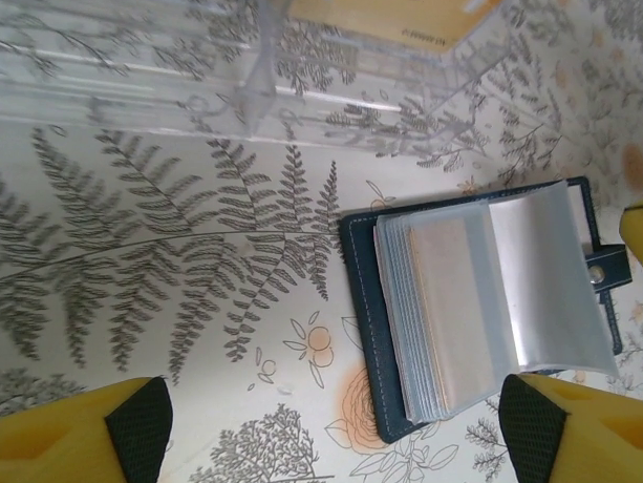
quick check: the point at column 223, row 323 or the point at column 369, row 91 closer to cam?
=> the point at column 223, row 323
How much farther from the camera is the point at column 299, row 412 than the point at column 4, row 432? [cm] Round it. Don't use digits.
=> ten centimetres
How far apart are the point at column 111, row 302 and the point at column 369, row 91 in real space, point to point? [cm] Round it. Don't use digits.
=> fifteen centimetres
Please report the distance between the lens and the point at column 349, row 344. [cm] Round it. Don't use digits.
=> eighteen centimetres
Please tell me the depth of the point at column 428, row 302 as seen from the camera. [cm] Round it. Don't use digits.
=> nineteen centimetres
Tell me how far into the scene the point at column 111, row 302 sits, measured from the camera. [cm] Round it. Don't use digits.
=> fourteen centimetres
